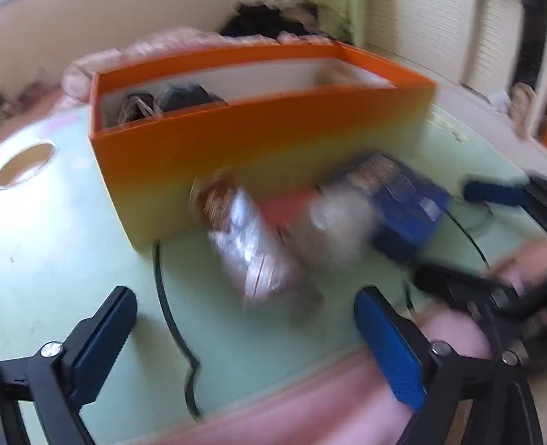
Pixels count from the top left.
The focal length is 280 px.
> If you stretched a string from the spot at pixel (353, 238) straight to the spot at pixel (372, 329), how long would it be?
roughly 0.040 metres
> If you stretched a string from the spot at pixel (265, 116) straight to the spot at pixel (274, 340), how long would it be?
roughly 0.093 metres
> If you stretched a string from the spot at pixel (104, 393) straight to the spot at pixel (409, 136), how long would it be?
roughly 0.248 metres
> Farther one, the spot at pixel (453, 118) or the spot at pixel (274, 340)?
I think the spot at pixel (453, 118).
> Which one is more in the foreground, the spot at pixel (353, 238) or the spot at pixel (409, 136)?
The spot at pixel (353, 238) is closer.
